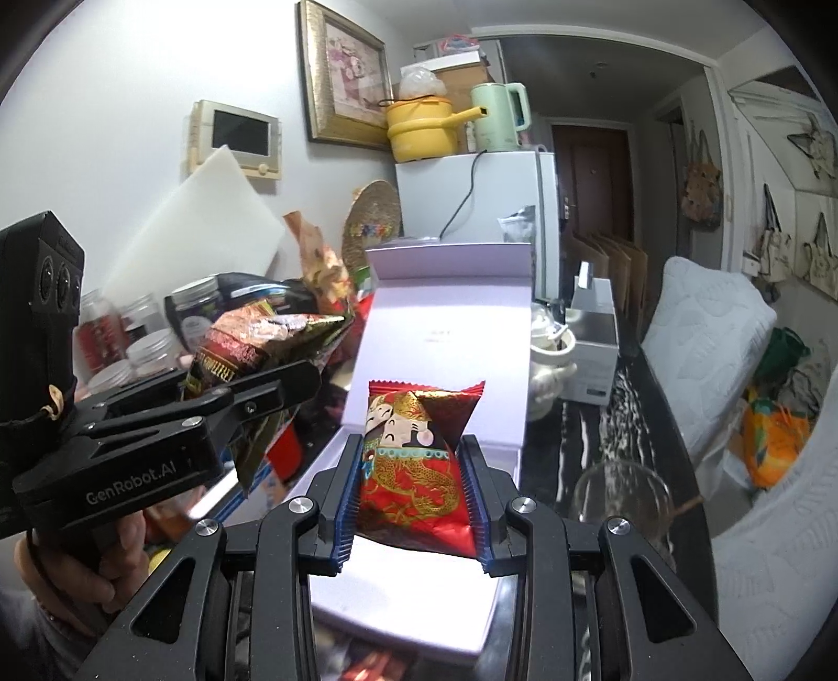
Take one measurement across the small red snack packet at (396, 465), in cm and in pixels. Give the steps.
Real size ≈ 3.1 cm
Opposite edges: (362, 464), (460, 469)
Size in the image = √((460 − 362)² + (469 − 464)²) = 98 px
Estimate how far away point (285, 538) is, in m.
0.063
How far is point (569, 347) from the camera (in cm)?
37.9
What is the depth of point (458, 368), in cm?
38.1
